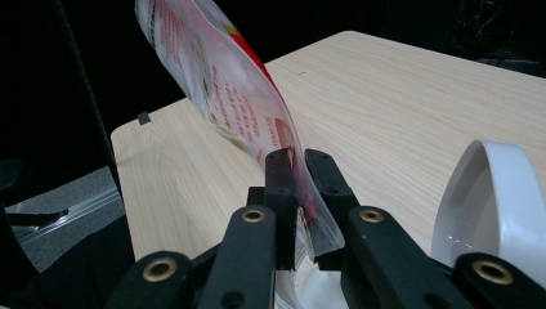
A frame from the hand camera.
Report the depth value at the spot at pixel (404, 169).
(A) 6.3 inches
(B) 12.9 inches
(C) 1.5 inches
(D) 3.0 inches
(B) 12.9 inches
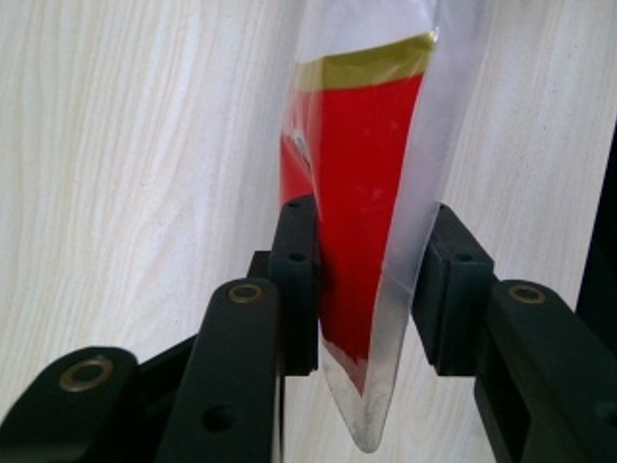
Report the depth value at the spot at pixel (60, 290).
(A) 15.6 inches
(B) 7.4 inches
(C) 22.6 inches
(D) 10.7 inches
(D) 10.7 inches
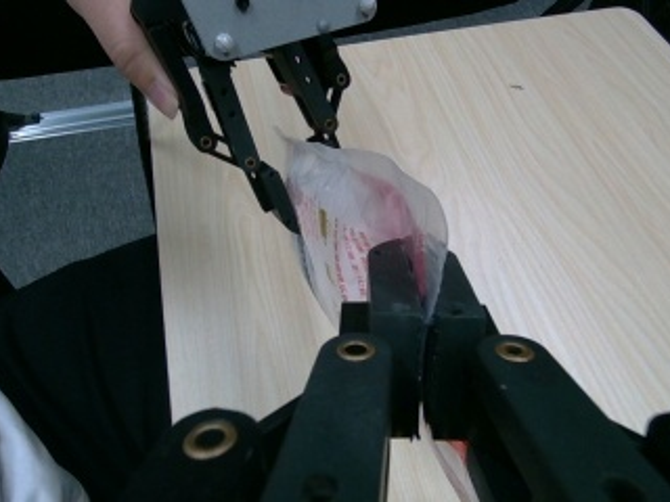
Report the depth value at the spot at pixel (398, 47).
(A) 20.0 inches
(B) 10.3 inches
(A) 20.0 inches
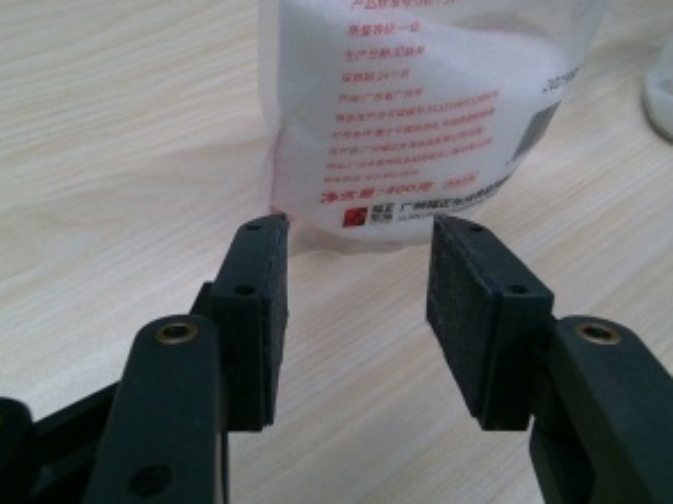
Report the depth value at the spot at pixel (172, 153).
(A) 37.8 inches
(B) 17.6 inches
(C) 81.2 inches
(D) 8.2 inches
(D) 8.2 inches
